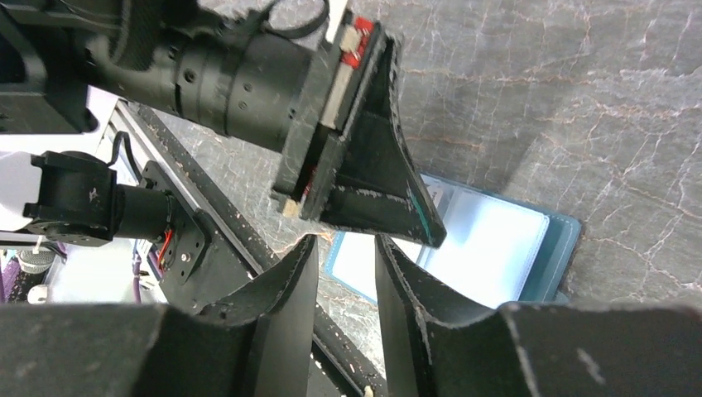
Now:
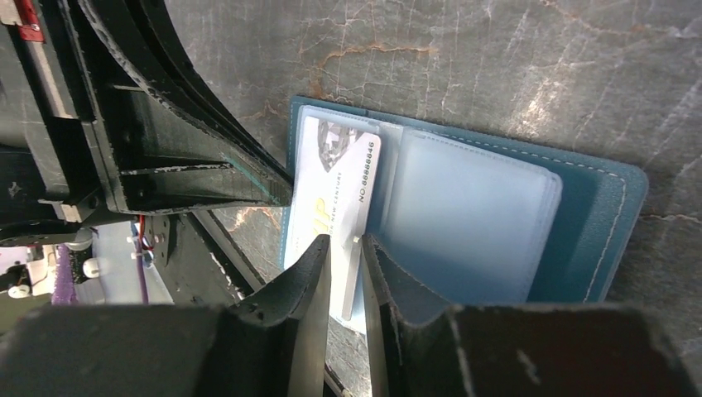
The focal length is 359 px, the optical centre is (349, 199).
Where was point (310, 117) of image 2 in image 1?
hidden
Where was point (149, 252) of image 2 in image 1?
[158, 273]
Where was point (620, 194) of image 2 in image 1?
[580, 228]
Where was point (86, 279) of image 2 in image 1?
[26, 302]
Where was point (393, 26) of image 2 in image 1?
[457, 130]
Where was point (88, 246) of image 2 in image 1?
[44, 271]
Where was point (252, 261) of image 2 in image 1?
hidden
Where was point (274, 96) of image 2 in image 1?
hidden
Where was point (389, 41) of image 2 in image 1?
[453, 138]
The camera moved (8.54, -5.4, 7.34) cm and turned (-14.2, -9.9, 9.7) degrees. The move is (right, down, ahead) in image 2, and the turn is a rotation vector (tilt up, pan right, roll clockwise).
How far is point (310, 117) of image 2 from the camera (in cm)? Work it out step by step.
Same point in image 1: hidden, so can't triangulate
Depth: about 17.5 cm
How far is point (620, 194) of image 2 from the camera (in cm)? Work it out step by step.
Same point in image 1: (580, 228)
Lens distortion: small
Without the rotation = (580, 228) rotated by (14.2, 9.9, -9.7) degrees = (682, 84)
Parallax in y = 84 - 194 = -110 px
Pixels from centre = 84 - 199 = -115 px
Depth = (focal length * move down - pixels from centre * move ahead) / parallax = (359 * (-5.4) - (-115) * 7.34) / (-110) = (-1938.6 - (-844.1)) / (-110) = -1094.5 / (-110) = 9.9 cm
